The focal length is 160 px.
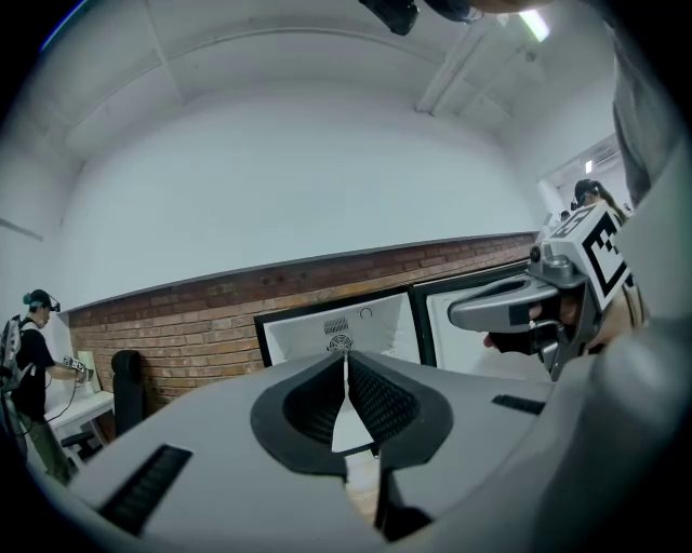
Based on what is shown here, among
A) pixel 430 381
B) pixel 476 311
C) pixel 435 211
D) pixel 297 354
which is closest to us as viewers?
pixel 430 381

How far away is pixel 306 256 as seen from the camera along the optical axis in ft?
2.21

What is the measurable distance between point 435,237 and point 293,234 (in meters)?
0.76

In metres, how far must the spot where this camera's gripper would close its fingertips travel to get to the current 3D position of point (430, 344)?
0.33

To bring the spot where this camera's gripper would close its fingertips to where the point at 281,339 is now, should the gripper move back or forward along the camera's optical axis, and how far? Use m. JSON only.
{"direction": "forward", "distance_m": 0.279}

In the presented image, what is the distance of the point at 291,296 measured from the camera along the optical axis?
763 mm

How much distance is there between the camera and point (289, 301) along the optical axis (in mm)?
756

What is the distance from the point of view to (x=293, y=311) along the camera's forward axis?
14.24 inches

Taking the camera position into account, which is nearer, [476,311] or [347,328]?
[476,311]

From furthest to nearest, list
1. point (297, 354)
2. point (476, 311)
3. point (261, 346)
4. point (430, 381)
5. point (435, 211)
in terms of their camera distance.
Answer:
1. point (435, 211)
2. point (297, 354)
3. point (261, 346)
4. point (476, 311)
5. point (430, 381)

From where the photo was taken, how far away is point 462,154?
1113 millimetres

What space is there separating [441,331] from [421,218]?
0.71m

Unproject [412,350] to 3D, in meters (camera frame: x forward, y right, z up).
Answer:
(0.417, 0.190, -0.220)

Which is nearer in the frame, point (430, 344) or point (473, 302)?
point (473, 302)

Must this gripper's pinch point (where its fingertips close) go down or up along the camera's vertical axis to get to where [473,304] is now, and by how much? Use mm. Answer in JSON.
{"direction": "up", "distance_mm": 25}

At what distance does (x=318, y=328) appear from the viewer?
0.56 m

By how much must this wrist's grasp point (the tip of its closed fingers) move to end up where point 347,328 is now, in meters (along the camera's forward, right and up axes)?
(0.469, 0.000, -0.152)

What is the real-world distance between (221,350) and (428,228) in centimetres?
127.2

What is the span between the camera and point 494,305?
0.11 m

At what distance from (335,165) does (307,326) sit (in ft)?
2.64

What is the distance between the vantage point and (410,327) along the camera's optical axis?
42.1cm

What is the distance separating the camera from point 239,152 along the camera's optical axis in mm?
676

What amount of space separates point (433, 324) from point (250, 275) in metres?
0.78

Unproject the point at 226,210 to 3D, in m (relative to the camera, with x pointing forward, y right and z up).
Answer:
(0.626, -0.547, 0.292)

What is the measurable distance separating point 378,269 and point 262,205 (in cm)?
67.1

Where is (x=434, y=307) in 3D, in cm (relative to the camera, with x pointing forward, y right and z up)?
(34.1, 20.3, -7.8)
